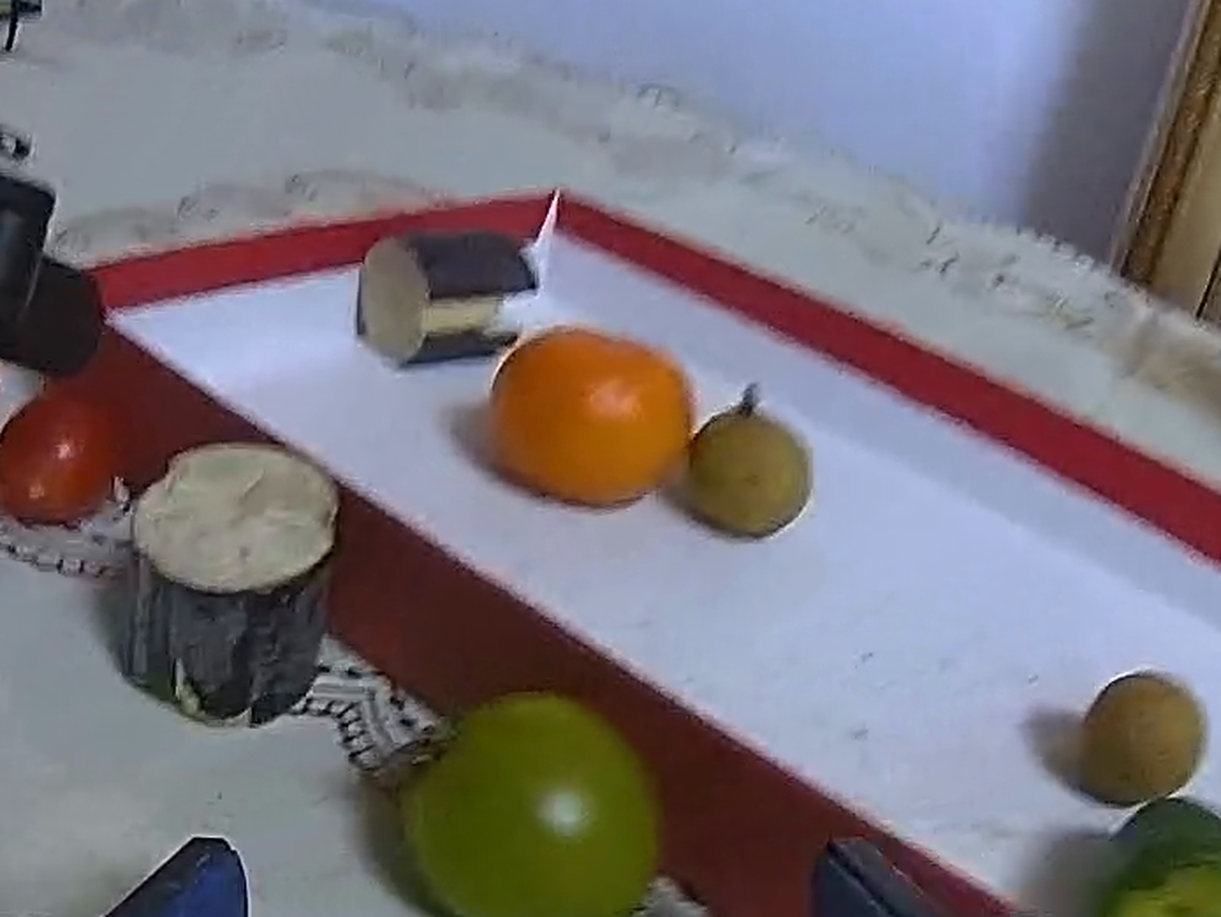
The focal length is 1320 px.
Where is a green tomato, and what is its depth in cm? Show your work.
Position in the image: (533, 817)
Endpoints: (396, 820), (660, 820)
Size in the image = 660 - 396 = 264 px
Real size: about 3.6 cm
Distance = focal length * real size / size in the image = 1320 * 3.6 / 264 = 18.0 cm
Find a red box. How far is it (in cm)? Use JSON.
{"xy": [1075, 453], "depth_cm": 32.3}
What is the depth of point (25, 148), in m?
0.44
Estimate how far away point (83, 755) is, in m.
0.20
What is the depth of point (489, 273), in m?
0.33
